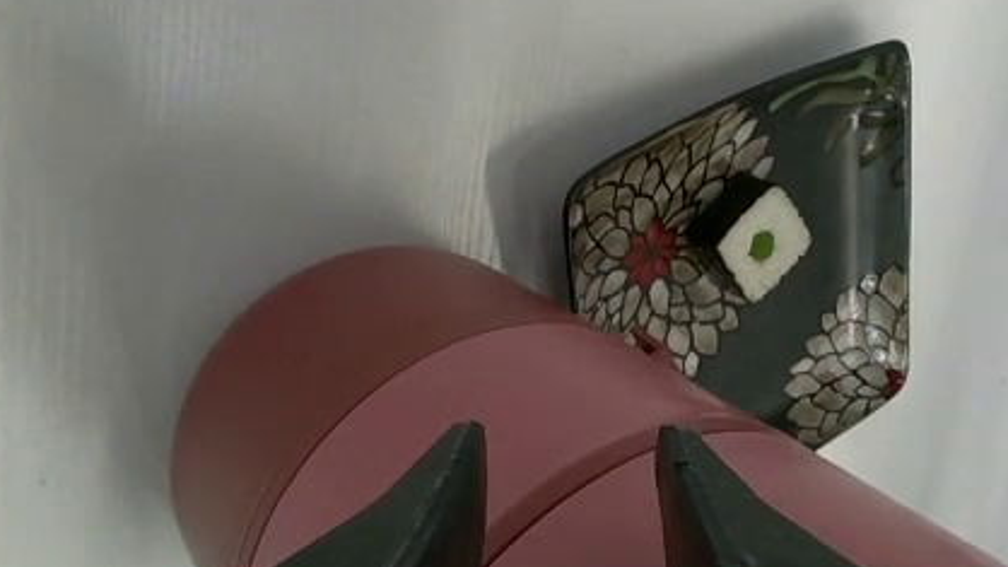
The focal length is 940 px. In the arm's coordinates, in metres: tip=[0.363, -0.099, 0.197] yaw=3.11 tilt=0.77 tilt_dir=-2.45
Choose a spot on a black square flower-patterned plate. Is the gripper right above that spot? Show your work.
Black square flower-patterned plate: at (809, 355)
Where the gripper would land: (230, 194)
Gap right in the image: about 0.266 m
Gap up in the image: about -0.118 m
Image right, in the arm's axes = (cos(yaw), sin(yaw)) = (cos(3.11), sin(3.11)) = (-1.000, 0.032)
Image up, in the arm's axes = (-sin(yaw), cos(yaw)) = (-0.032, -1.000)
Move = gap right * image right + gap up * image up = 0.266 * (-1.000, 0.032) + (-0.118) * (-0.032, -1.000) = (-0.262, 0.127) m
New position = tip + move = (0.363, -0.099) + (-0.262, 0.127) = (0.101, 0.028) m
Distance to move = sqrt((-0.262)^2 + 0.127^2) = 0.291 m
Lined up (within 0.02 m)? 0.291 >= 0.02, so no
